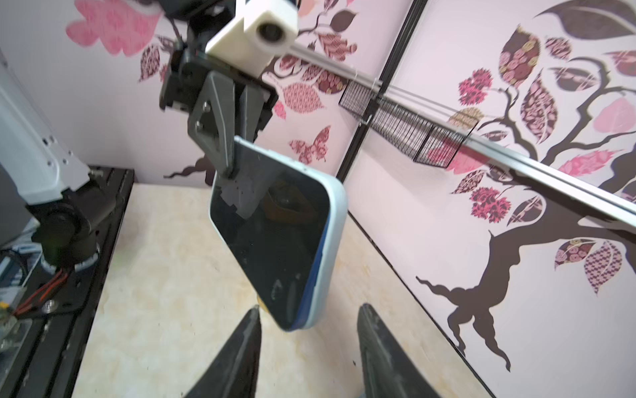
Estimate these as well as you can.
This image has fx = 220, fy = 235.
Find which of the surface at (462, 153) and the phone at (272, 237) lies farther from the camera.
My answer is the surface at (462, 153).
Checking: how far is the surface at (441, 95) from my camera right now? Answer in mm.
671 millimeters from the camera.
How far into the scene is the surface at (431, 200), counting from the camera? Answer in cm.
Its depth is about 69.4 centimeters.
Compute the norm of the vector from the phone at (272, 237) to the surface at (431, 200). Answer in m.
About 0.677 meters apart.
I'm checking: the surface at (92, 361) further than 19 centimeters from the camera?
Yes.
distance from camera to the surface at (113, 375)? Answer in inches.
11.8 inches.
